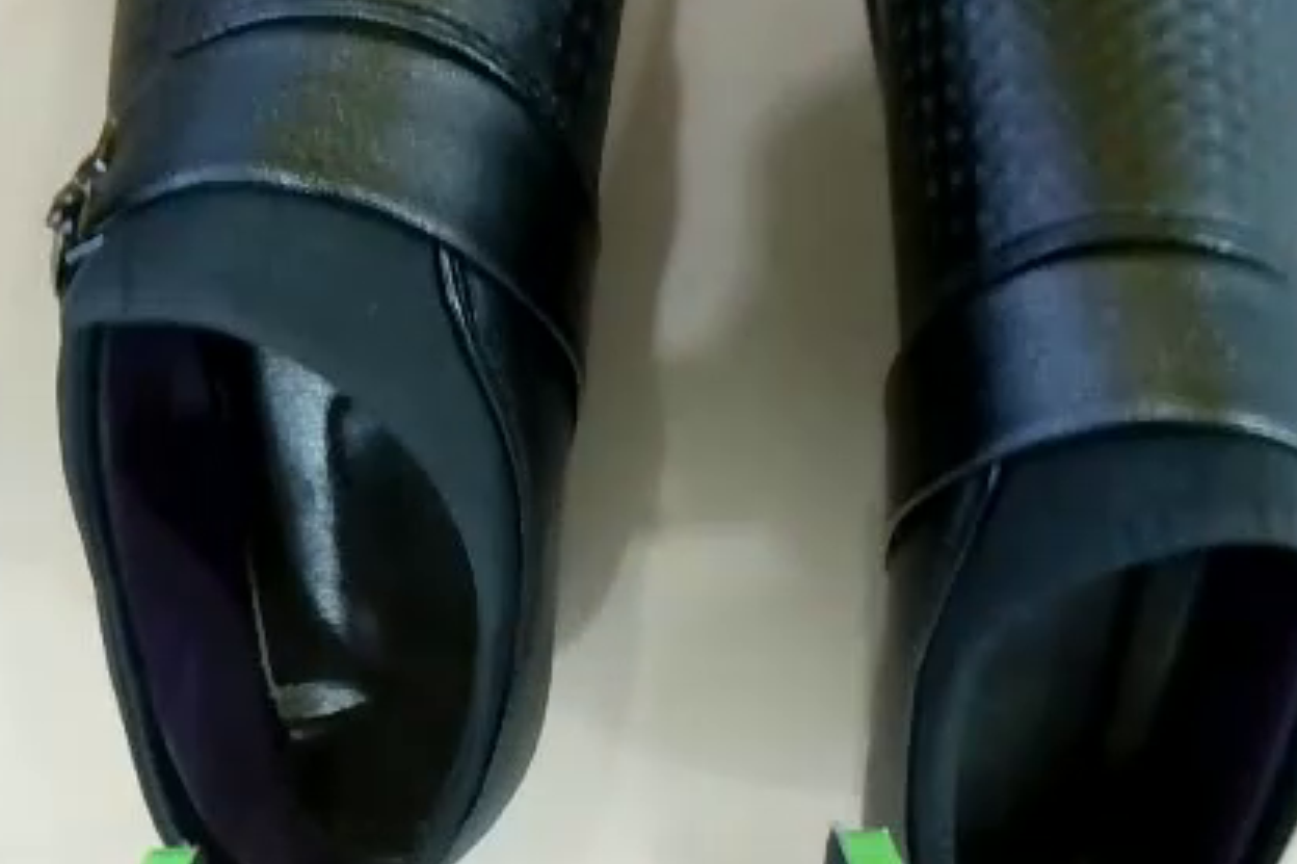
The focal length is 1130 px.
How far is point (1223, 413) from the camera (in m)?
0.109
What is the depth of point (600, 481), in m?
0.230
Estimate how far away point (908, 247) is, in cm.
15.1
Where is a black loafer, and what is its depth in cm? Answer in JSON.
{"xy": [325, 226], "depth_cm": 12.1}
